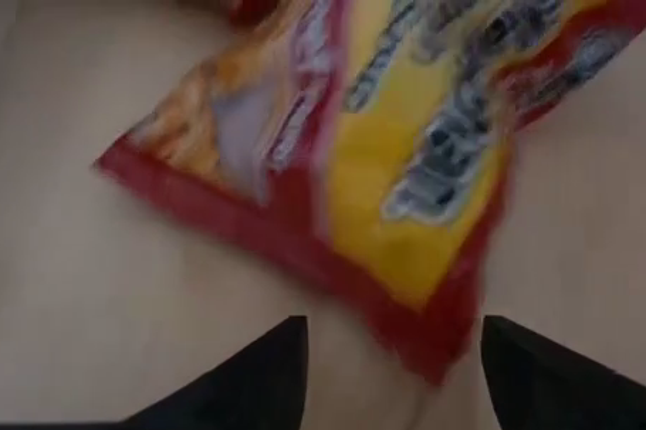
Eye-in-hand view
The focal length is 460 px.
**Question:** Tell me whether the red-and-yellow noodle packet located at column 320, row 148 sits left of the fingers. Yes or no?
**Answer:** yes

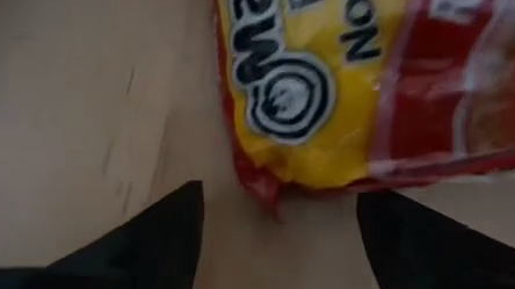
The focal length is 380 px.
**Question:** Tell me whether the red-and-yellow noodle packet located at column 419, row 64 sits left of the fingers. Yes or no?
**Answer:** no

